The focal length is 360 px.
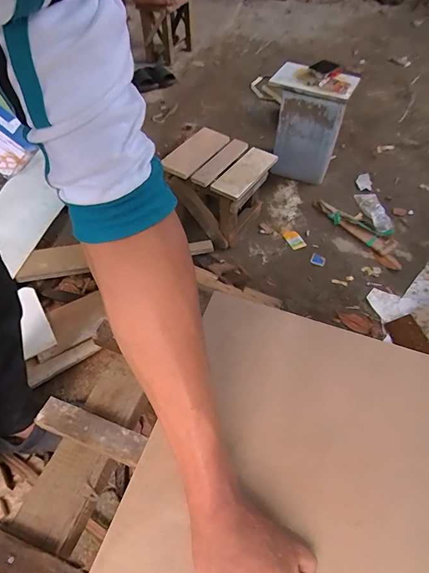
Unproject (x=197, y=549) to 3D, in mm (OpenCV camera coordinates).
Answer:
(-13, 211, 286)

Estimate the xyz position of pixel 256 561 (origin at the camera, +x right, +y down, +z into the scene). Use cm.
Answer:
(3.2, 20.8, 26.8)

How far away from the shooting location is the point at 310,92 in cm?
133.5

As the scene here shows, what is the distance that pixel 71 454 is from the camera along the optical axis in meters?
0.409

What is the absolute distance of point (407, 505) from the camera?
1.168ft

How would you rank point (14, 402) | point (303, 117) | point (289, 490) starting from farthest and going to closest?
point (303, 117) → point (14, 402) → point (289, 490)

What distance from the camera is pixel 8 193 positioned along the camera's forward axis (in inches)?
56.81

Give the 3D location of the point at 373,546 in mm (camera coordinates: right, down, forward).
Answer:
(153, 250, 338)

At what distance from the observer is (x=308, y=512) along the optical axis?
0.357 meters

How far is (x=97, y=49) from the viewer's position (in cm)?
19.5

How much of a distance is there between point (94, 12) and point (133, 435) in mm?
372

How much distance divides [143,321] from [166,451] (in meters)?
0.197

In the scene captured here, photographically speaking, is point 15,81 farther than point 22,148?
No

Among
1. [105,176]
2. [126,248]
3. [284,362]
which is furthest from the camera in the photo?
[284,362]

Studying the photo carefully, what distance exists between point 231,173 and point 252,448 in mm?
1001

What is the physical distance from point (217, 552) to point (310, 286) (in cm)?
108.9

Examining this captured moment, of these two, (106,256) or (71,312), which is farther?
(71,312)

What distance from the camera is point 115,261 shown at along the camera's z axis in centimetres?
27.0

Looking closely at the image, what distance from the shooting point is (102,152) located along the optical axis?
8.61 inches

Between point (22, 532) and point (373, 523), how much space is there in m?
0.352

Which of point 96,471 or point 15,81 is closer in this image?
point 15,81

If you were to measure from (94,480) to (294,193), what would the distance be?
1.391 metres

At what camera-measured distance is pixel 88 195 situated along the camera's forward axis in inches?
9.23
